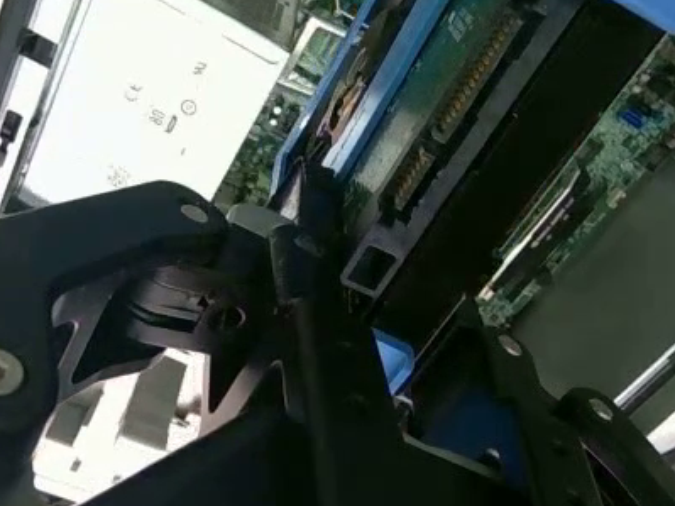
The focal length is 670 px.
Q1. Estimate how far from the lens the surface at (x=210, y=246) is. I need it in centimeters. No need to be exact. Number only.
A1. 11

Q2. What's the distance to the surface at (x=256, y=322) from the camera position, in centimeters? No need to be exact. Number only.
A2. 11

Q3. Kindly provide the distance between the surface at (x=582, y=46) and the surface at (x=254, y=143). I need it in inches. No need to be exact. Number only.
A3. 14

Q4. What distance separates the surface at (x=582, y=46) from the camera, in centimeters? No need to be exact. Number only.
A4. 10

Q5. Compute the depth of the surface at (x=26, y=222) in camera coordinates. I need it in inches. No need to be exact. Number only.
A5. 3

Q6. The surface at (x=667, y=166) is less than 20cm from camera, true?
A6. No

